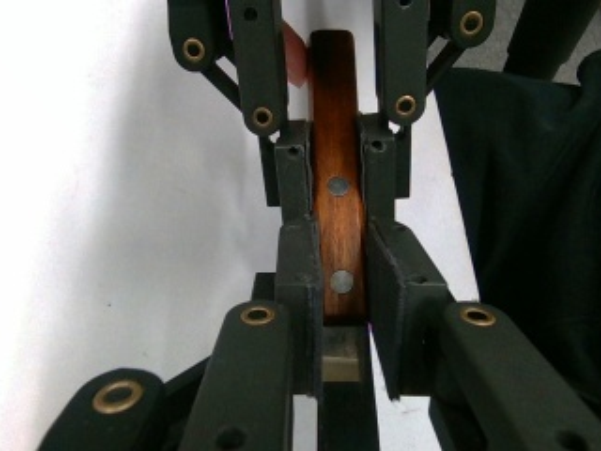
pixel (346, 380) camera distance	8.1cm
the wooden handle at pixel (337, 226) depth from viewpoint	9.3cm
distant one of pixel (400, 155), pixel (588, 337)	pixel (588, 337)
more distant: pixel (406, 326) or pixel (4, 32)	pixel (4, 32)
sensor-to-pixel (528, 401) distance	4.8cm
